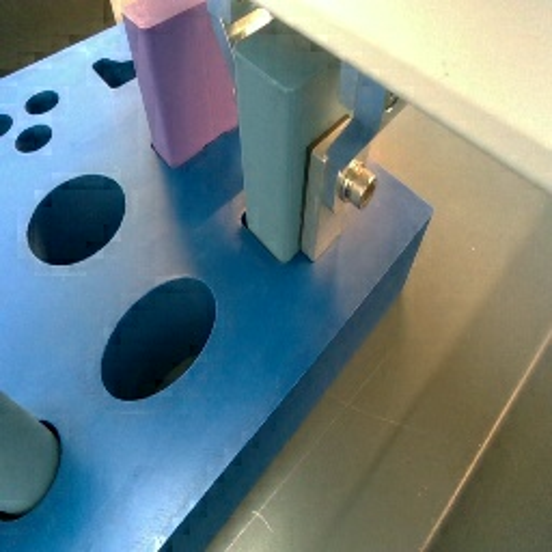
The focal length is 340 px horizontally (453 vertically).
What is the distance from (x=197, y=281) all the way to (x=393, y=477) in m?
0.109

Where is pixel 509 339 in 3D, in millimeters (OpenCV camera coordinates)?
(130, 25, 180)

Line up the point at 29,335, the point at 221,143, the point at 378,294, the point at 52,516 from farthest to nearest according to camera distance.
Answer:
the point at 221,143
the point at 378,294
the point at 29,335
the point at 52,516

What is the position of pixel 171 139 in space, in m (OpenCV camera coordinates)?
(-0.046, -0.049, 0.157)

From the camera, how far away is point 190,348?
0.528 ft

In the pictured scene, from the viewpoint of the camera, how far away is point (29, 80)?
204 mm

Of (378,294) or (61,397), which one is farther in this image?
(378,294)

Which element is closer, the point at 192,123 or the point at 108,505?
the point at 108,505

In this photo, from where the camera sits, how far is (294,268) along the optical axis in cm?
14.1

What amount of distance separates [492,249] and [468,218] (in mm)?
21

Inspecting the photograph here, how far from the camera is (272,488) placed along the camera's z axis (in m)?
0.148

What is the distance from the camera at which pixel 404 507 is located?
144 mm

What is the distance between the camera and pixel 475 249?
0.209 m

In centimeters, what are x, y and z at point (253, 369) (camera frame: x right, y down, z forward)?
(-0.6, 2.4, 12.0)

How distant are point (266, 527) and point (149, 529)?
6.0cm

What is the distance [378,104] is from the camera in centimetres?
10.1

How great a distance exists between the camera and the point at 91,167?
16.7 cm

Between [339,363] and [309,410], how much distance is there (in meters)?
0.022

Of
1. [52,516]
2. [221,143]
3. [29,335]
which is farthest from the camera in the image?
[221,143]

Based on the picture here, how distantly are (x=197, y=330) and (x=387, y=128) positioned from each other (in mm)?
197

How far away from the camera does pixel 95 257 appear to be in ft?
0.485

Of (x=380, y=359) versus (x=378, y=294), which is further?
(x=380, y=359)

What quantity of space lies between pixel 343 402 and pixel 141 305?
10.1 cm
